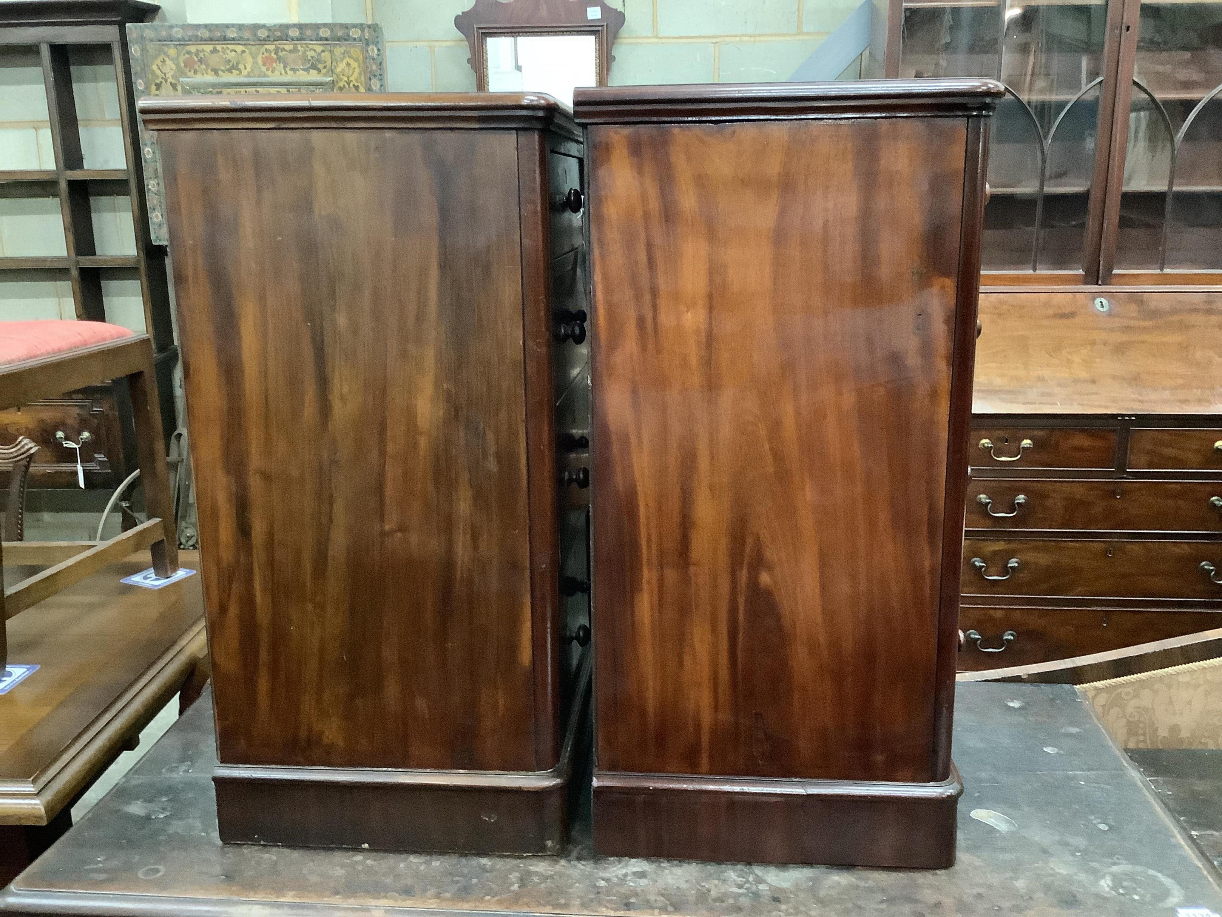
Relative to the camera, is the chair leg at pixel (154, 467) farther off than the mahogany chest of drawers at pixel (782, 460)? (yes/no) yes
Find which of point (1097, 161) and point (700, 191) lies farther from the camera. point (1097, 161)
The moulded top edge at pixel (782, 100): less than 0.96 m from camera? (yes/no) no
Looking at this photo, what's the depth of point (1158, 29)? 2.73 m
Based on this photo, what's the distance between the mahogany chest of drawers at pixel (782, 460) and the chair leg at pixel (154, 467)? 1.20 m
